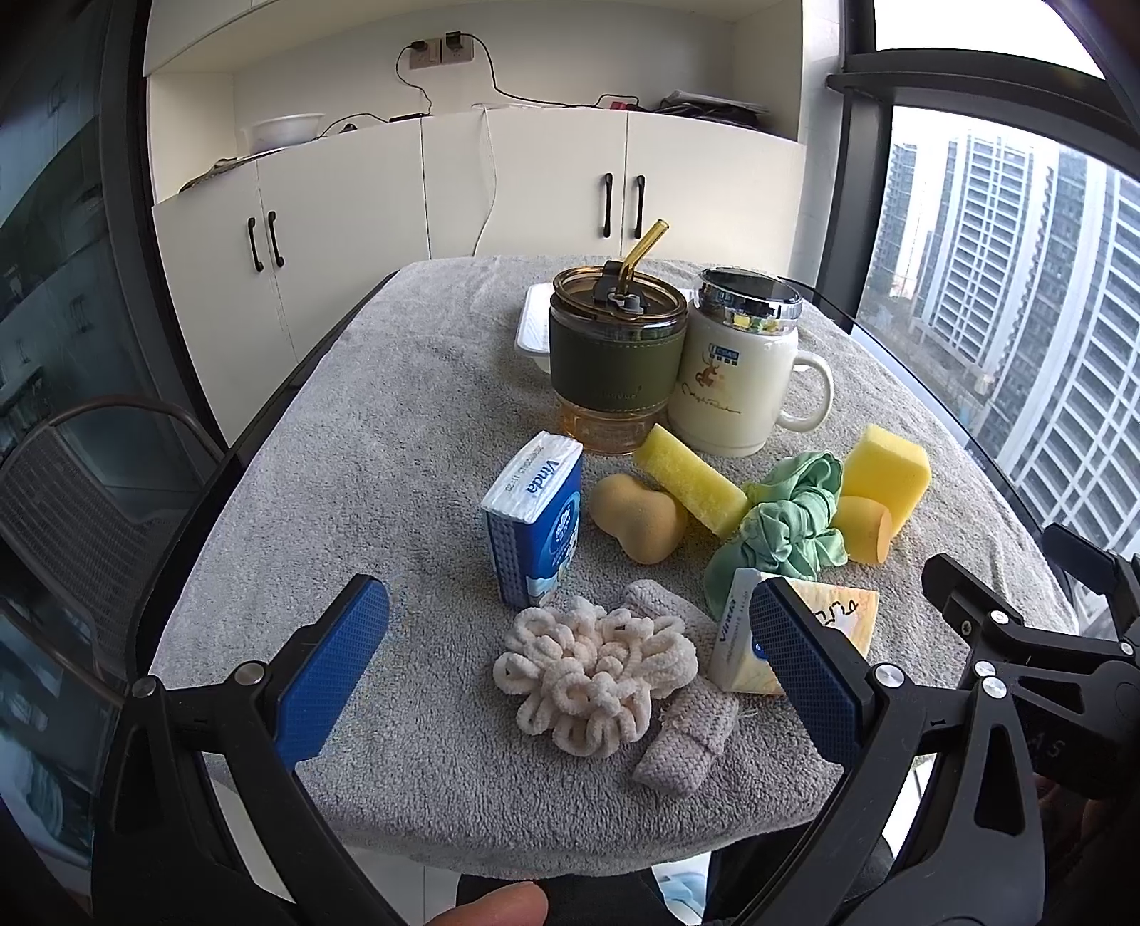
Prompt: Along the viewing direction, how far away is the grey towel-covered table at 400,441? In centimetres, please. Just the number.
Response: 31.2

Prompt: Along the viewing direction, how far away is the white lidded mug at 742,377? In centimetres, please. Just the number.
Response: 26.4

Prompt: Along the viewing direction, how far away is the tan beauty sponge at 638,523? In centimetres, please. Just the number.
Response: 21.9

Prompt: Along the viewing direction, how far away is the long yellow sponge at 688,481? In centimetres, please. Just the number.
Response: 21.9

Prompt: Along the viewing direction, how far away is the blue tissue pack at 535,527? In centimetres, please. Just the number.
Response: 16.8

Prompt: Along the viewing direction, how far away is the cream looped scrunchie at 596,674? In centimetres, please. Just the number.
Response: 16.0

